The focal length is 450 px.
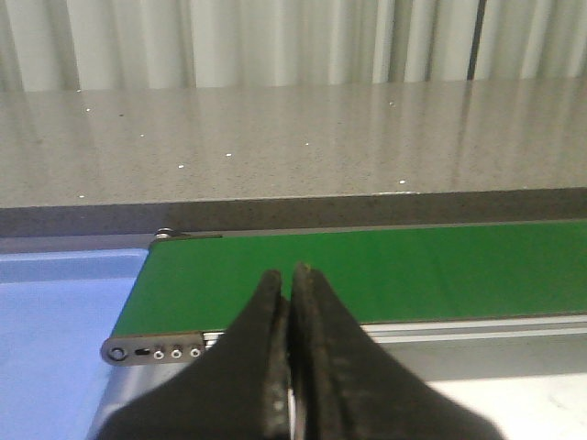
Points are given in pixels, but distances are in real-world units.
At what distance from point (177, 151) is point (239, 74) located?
1.558 ft

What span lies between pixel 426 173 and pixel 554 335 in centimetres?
25.9

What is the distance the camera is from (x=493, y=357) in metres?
0.424

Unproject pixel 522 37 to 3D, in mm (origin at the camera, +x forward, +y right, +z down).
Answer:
(1105, 555, -396)

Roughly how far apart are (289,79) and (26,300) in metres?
0.777

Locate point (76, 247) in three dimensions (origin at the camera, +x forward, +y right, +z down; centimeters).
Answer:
(54.9, -26.4, 5.7)

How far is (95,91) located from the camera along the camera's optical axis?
1092mm

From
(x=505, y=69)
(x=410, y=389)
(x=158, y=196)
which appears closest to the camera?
(x=410, y=389)

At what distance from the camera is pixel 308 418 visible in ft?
0.268

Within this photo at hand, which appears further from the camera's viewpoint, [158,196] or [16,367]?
[158,196]

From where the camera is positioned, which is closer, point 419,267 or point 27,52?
point 419,267

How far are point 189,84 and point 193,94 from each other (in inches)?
3.43

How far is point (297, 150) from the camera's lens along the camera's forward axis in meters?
0.685

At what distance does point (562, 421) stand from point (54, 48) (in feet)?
3.865

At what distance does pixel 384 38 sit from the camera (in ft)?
3.541

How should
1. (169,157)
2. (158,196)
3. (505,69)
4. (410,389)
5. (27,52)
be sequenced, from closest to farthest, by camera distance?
1. (410,389)
2. (158,196)
3. (169,157)
4. (27,52)
5. (505,69)

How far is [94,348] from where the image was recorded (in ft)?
1.450

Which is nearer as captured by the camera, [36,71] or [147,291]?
[147,291]

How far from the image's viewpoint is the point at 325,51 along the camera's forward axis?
109.9 cm

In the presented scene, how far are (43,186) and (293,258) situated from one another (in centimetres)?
34.6

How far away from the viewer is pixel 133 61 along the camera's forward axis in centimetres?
107.8

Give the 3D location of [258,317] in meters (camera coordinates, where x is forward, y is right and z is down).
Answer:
(0.092, -0.007, 0.024)

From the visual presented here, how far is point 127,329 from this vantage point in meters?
0.370
